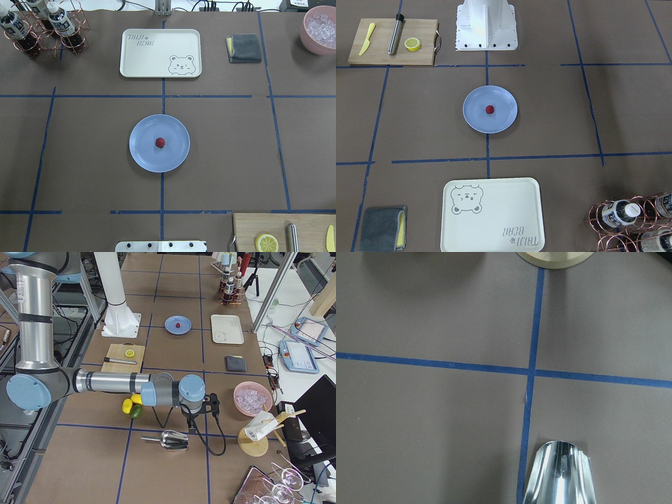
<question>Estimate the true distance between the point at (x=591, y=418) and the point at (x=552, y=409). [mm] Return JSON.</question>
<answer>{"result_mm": 55}</answer>
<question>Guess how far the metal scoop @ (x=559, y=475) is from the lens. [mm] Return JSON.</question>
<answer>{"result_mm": 326}</answer>
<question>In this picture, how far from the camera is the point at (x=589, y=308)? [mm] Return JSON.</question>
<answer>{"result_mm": 354}</answer>
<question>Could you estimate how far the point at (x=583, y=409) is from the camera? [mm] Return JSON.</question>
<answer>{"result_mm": 345}</answer>
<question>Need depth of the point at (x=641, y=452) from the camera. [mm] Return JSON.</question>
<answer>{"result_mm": 333}</answer>
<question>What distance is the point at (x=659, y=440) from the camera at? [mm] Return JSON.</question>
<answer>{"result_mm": 332}</answer>
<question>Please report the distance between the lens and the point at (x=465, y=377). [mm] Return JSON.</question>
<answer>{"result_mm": 364}</answer>
